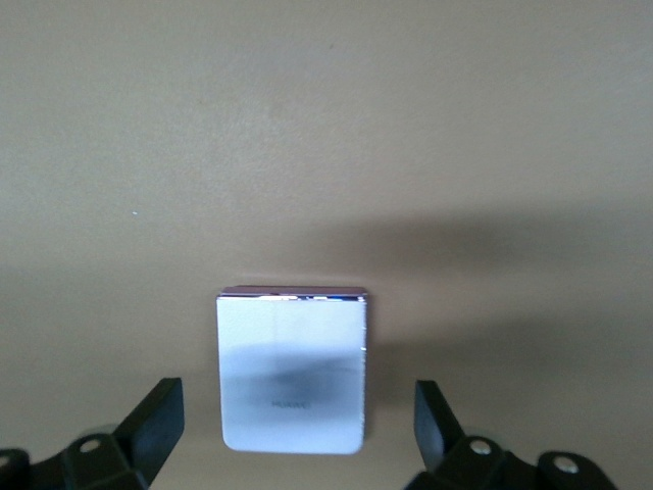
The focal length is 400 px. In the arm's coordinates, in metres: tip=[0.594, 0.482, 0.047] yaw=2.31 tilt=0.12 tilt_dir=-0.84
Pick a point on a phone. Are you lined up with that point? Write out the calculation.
Phone: pixel (292, 373)
Going straight down, the gripper lands at: (314, 358)
Error right in the picture ≈ -0.012 m
Error up in the picture ≈ -0.008 m
Picture right, in the arm's axes = (cos(yaw), sin(yaw)) = (cos(2.31), sin(2.31)) = (-0.674, 0.739)
Picture up, in the arm's axes = (-sin(yaw), cos(yaw)) = (-0.739, -0.674)
Move = error right * picture right + error up * picture up = -0.012 * (-0.674, 0.739) + (-0.008) * (-0.739, -0.674) = (0.014, -0.003) m
Goal = tip + move = (0.594, 0.482) + (0.014, -0.003) = (0.608, 0.479) m
Distance to move = sqrt(0.014^2 + (-0.003)^2) = 0.014 m
Lined up (within 0.02 m)? 0.014 < 0.02, so yes
